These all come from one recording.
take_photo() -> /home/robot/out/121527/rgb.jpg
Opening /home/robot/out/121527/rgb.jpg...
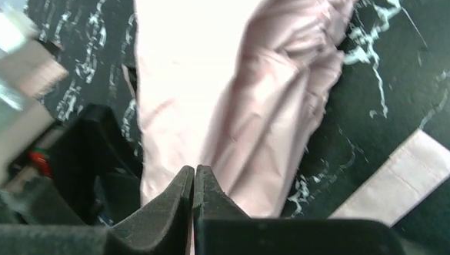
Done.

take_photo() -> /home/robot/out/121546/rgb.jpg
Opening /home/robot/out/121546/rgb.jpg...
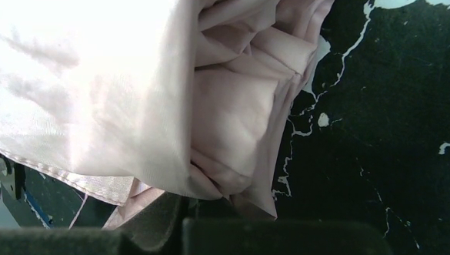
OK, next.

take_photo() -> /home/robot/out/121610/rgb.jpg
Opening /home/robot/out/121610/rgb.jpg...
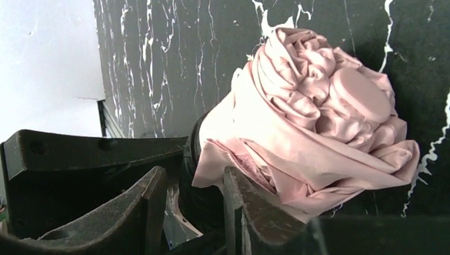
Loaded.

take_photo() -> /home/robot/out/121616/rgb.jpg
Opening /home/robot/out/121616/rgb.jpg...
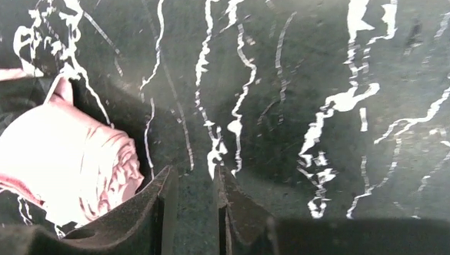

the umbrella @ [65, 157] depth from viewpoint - 16.9 cm
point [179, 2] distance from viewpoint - 17.0 cm
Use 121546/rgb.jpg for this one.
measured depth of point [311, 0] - 10.0 cm
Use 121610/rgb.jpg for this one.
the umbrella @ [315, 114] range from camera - 10.7 cm
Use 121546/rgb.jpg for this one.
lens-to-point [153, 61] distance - 7.6 cm
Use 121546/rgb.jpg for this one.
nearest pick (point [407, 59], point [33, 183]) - point [407, 59]
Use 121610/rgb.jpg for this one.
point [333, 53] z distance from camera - 11.6 cm
